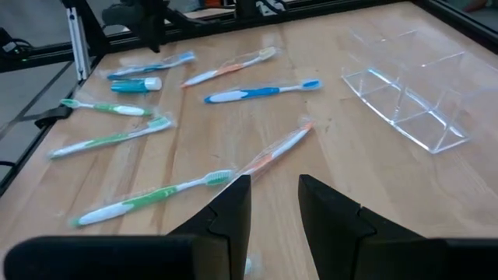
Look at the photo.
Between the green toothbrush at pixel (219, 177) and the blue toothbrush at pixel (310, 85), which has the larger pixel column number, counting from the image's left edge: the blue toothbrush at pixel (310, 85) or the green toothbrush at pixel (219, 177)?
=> the blue toothbrush
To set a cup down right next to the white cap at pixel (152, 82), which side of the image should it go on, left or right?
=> left
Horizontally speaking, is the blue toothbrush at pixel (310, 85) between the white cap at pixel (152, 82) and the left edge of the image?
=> no
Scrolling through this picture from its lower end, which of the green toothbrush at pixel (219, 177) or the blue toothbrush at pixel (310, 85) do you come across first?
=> the green toothbrush
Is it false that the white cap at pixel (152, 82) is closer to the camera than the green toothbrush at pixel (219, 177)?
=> yes
